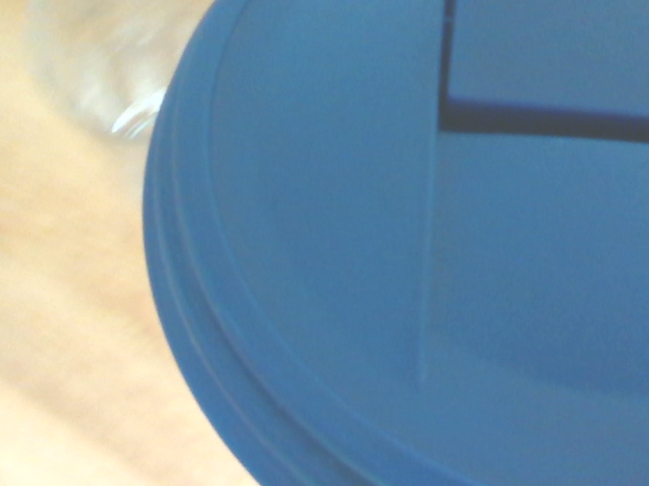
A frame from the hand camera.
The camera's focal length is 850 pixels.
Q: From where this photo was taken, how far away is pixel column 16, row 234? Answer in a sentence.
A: Pixel column 16, row 234 appears at a camera distance of 41.9 centimetres.
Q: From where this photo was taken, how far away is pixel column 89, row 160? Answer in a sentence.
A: Pixel column 89, row 160 appears at a camera distance of 42.9 centimetres.
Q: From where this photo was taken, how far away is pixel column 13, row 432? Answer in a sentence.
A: Pixel column 13, row 432 appears at a camera distance of 40.4 centimetres.
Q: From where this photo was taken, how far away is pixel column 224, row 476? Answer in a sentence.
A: Pixel column 224, row 476 appears at a camera distance of 41.2 centimetres.
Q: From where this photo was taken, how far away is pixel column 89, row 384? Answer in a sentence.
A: Pixel column 89, row 384 appears at a camera distance of 41.1 centimetres.
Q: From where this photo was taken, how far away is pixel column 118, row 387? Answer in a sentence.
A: Pixel column 118, row 387 appears at a camera distance of 41.2 centimetres.
